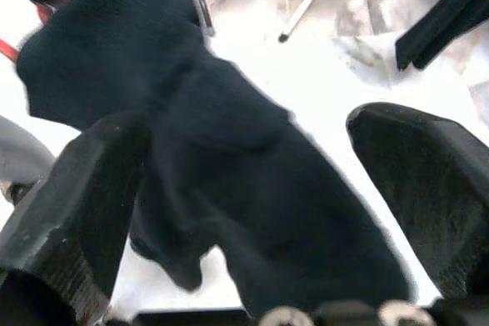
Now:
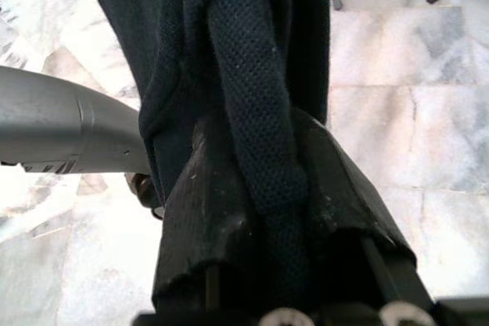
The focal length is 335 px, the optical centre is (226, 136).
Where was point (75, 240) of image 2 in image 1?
out of view
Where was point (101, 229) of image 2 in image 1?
out of view
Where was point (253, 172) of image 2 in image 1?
moved
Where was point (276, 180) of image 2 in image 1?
moved
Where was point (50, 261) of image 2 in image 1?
out of view
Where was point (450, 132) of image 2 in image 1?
hidden
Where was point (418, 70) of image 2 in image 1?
[269, 97]
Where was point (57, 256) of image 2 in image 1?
out of view
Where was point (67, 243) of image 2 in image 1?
out of view
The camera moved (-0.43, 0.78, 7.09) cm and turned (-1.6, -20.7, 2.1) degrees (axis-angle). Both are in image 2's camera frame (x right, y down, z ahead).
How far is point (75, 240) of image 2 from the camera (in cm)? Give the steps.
Same point in image 1: out of view, so can't triangulate
Depth by eye ~ 87.2 cm
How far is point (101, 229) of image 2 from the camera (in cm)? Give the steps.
Same point in image 1: out of view, so can't triangulate
Depth by eye ~ 86.4 cm
